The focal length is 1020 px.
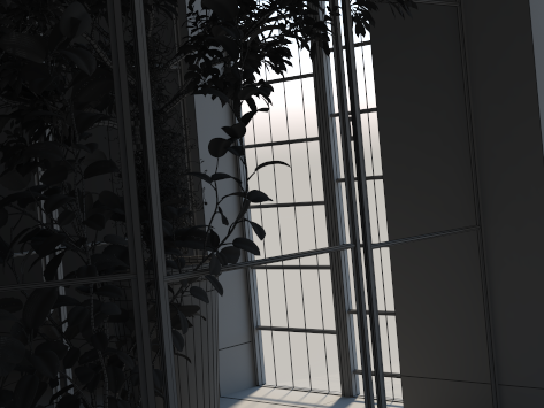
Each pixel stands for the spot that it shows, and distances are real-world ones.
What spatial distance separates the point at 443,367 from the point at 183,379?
1.48 meters

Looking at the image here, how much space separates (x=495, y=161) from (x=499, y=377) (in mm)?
1092

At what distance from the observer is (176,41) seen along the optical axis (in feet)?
22.8

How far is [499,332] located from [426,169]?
92cm

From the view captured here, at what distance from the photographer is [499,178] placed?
506cm

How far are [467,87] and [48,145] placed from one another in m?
2.34

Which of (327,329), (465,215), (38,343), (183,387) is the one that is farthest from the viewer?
(38,343)

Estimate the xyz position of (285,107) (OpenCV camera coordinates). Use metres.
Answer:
(0.09, -0.65, 6.82)

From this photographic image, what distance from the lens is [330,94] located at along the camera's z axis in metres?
6.54

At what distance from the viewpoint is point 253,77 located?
4.44 metres

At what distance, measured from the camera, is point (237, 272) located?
7136mm

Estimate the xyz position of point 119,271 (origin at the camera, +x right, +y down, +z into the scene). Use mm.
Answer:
(-635, 281, 4276)

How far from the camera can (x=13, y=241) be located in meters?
4.52

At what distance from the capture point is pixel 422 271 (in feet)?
17.9

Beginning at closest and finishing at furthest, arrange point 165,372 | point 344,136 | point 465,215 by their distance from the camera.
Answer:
point 165,372 < point 344,136 < point 465,215

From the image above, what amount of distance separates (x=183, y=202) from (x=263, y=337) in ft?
8.61

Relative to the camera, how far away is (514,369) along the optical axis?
5103 mm

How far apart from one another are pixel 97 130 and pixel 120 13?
4.18 metres

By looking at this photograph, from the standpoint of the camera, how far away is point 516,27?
491 cm

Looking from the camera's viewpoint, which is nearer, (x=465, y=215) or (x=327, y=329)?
(x=465, y=215)

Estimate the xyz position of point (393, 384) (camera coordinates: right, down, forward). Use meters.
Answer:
(0.76, 1.12, 6.38)

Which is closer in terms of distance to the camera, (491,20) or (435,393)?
(491,20)

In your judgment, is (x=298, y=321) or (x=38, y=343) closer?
(x=298, y=321)
